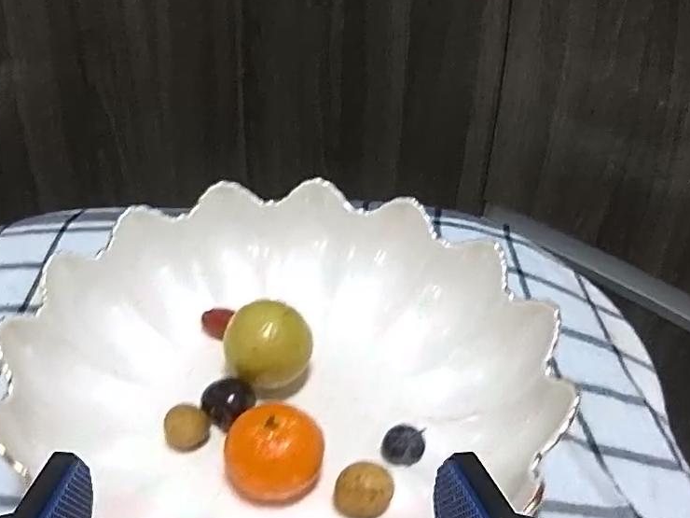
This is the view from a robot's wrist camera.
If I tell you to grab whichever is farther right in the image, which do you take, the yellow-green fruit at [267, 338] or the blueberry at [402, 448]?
the blueberry
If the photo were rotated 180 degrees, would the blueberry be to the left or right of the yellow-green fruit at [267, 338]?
left
